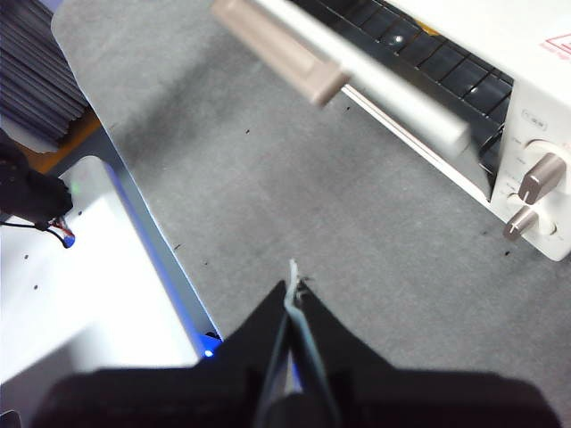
Does the spot at pixel x=186, y=41 fall at a range of less than 41 inches from the camera?
yes
Given 8.4 inches, is the table at x=268, y=178 nearer the camera than that?
no
Where along the depth axis is the spot at pixel x=340, y=384, counting from the camera? Reply in plain English.
It's 2.6 inches away.
How far does the spot at pixel x=351, y=223 lie from the point of view of this shot? Reply in plain English.
The spot at pixel x=351, y=223 sits about 15.6 inches away.
Looking at this photo, what's the depth of the spot at pixel x=164, y=110? Reply in plain English.
The depth is 21.1 inches.
